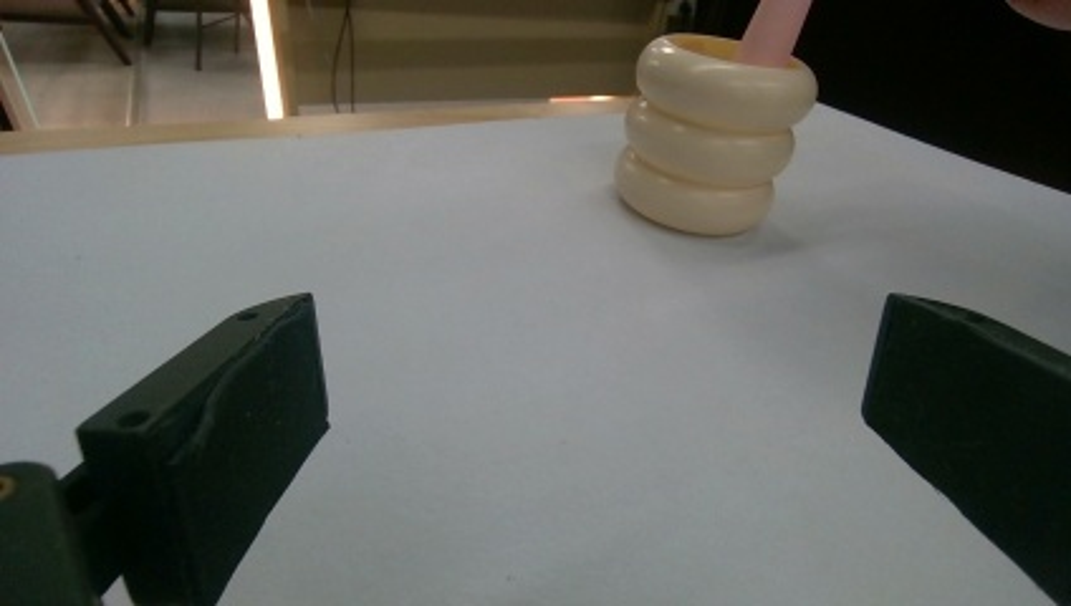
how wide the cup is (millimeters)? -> 98 mm
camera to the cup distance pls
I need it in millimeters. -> 295 mm
